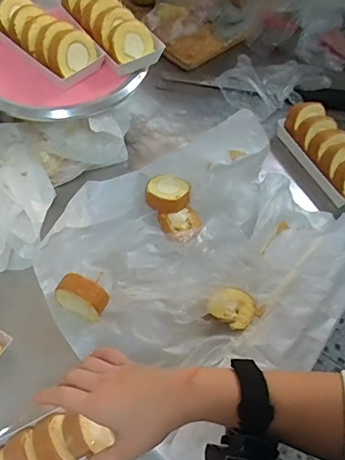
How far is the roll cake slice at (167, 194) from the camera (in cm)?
69.6
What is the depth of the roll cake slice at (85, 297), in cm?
59.5
